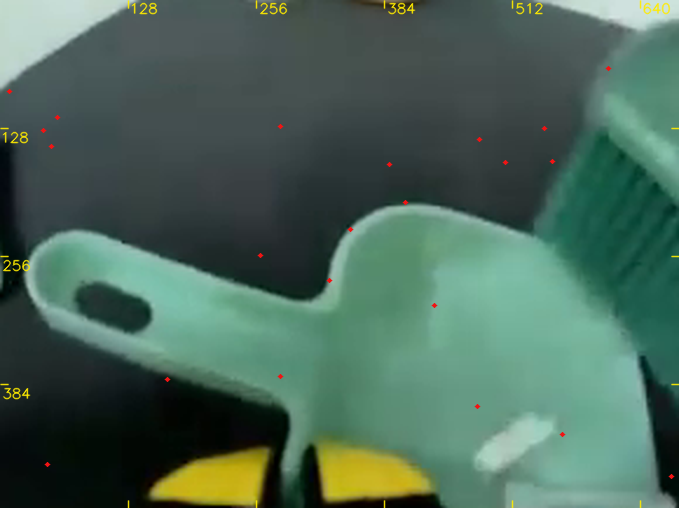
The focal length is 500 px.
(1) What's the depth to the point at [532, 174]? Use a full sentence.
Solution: Measured from the camera, the point at [532, 174] is 9.4in away.
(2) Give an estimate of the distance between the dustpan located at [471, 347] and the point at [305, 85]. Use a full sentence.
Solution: Taking depth into account, the dustpan located at [471, 347] and the point at [305, 85] are 8.1in apart.
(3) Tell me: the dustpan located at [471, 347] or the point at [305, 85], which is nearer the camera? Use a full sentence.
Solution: Comparing how far the dustpan located at [471, 347] and the point at [305, 85] are from the camera, the nearer is the dustpan located at [471, 347].
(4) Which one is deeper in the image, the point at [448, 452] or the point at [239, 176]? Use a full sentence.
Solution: Between the point at [239, 176] and the point at [448, 452], the one lying at greater depth is the point at [239, 176].
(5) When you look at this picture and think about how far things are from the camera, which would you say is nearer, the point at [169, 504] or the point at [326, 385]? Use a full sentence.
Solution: Between the point at [326, 385] and the point at [169, 504], the nearer to the camera turns out to be the point at [169, 504].
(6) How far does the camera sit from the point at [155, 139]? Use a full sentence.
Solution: The point at [155, 139] appears at a camera distance of 9.5in.
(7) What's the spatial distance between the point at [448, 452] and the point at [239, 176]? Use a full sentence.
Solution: The distance from the point at [448, 452] to the point at [239, 176] is 5.9in.
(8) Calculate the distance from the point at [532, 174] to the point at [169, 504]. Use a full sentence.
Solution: The vector from the point at [532, 174] to the point at [169, 504] has a length of 8.9in.
